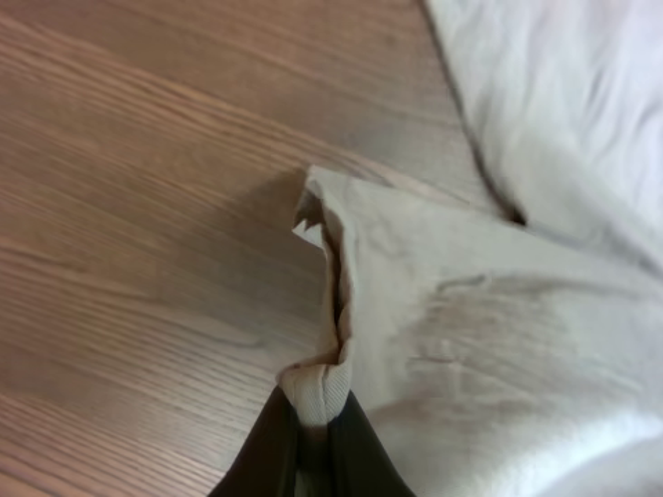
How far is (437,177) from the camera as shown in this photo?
13.48 inches

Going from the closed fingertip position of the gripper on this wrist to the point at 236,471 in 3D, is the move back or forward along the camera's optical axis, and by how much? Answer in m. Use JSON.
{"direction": "back", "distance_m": 0.036}

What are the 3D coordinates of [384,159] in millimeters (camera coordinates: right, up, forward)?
(40, 67, 341)

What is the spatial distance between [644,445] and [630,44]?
0.991 ft

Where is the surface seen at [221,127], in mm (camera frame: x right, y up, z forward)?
(-83, 91, 337)

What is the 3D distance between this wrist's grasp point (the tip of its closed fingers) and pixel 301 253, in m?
0.26

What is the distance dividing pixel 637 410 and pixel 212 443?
33.3 cm

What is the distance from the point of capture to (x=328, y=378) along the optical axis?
81 mm

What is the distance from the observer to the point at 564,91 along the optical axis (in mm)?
335

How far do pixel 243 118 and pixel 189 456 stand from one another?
278 millimetres

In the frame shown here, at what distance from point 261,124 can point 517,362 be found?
26.2cm

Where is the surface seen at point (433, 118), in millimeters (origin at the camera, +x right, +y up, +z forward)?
(76, 97, 337)

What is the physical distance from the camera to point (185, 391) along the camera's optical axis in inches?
14.20

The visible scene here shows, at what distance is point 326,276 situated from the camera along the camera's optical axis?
0.35 metres

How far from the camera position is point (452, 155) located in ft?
1.12

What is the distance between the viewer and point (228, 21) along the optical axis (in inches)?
12.90

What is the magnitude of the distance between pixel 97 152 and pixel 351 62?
0.672ft

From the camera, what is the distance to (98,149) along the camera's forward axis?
33.8 cm

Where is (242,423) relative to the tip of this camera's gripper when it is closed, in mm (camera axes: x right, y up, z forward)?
(-69, -109, 269)

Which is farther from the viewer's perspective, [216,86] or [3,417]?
[3,417]

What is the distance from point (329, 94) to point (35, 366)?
0.32 m

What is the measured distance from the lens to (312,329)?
0.36 m

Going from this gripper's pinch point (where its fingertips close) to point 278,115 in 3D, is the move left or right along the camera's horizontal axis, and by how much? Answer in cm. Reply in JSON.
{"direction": "left", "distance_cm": 3.6}
